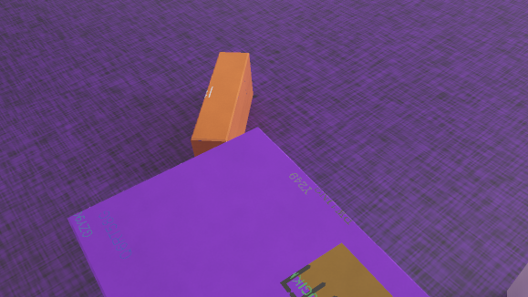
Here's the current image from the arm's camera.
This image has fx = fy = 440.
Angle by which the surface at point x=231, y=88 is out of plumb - 90°
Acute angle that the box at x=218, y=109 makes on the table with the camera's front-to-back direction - 10°
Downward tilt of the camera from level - 45°
